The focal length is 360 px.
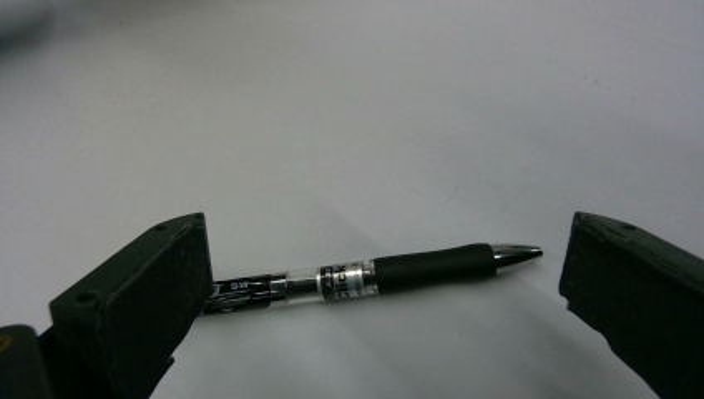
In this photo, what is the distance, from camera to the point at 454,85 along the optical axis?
0.17m

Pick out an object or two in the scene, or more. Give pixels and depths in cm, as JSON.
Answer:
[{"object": "black pen", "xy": [374, 276], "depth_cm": 11.9}]

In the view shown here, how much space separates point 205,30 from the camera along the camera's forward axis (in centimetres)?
22.1

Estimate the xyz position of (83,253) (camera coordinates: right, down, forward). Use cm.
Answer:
(-11.5, 2.3, 15.4)

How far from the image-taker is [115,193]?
16.8cm

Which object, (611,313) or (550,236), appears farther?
(550,236)

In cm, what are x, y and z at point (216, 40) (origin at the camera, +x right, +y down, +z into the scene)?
(-8.0, -9.5, 21.4)

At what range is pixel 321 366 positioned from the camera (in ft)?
0.38

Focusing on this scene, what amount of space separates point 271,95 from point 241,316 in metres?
0.11

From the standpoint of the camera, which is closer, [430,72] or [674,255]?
[674,255]

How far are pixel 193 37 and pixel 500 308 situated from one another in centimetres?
22.4

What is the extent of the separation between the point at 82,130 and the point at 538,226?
0.23 meters

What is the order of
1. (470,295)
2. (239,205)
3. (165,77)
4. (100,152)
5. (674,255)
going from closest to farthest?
(674,255)
(470,295)
(239,205)
(100,152)
(165,77)

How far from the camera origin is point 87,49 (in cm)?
23.4

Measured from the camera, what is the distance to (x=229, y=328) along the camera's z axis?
12.8cm

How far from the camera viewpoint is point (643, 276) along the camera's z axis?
0.222 feet

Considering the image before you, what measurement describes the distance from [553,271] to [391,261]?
0.179ft

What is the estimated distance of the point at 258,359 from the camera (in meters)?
0.12
